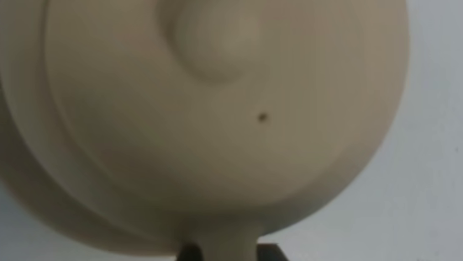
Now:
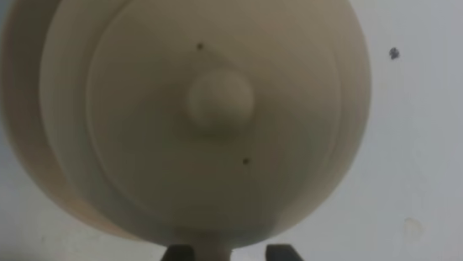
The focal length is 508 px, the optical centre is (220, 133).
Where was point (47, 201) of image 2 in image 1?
[55, 238]
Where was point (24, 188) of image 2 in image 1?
[26, 228]
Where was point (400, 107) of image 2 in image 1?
[430, 39]
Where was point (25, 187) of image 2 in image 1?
[27, 227]
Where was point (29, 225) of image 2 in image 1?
out of view
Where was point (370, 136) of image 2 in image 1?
[403, 81]
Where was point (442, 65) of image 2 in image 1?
out of view
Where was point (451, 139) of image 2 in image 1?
out of view
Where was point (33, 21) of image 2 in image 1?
out of view
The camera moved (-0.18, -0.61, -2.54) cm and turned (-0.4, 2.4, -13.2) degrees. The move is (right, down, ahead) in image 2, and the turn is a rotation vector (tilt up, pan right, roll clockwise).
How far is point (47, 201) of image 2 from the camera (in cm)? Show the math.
Same point in image 1: (55, 238)
Lens distortion: small
Without the rotation = (55, 238) rotated by (0.4, -2.4, 13.2) degrees = (12, 192)
Parallax in x = 12 - 47 = -35 px
Pixels from centre = 12 - 220 = -208 px
Depth = (focal length * move right - pixels from centre * move ahead) / parallax = (508 * (-0.18) - (-208) * (-2.54)) / (-35) = (-91.44 - 528.32) / (-35) = -619.76 / (-35) = 17.7 cm
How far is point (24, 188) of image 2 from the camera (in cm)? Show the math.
Same point in image 1: (26, 228)
Lens distortion: small
Without the rotation = (26, 228) rotated by (0.4, -2.4, 13.2) degrees = (-15, 176)
Parallax in x = -15 - 24 = -39 px
Pixels from centre = -15 - 220 = -235 px
Depth = (focal length * move right - pixels from centre * move ahead) / parallax = (508 * (-0.18) - (-235) * (-2.54)) / (-39) = (-91.44 - 596.9) / (-39) = -688.34 / (-39) = 17.6 cm
